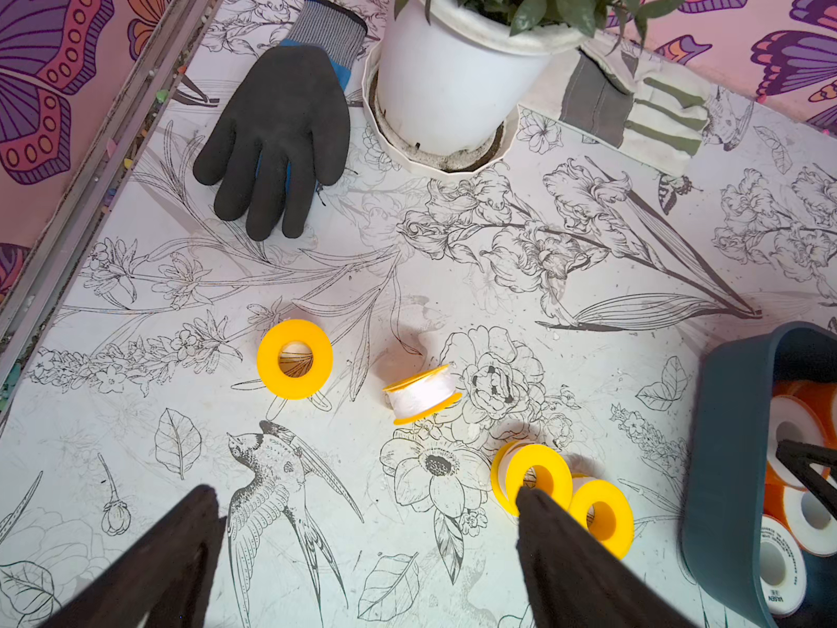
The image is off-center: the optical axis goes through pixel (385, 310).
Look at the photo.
Assuming camera axes x right, y down, z forward, what's the position vector of the roll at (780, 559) with respect to the gripper fingertips, in cm?
Answer: (34.6, 14.9, 20.3)
What translation, in cm, carries the fingertip point onto the glove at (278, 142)? Express it along the camera axes: x right, y down, z forward.
Answer: (-8.2, -18.7, 21.6)
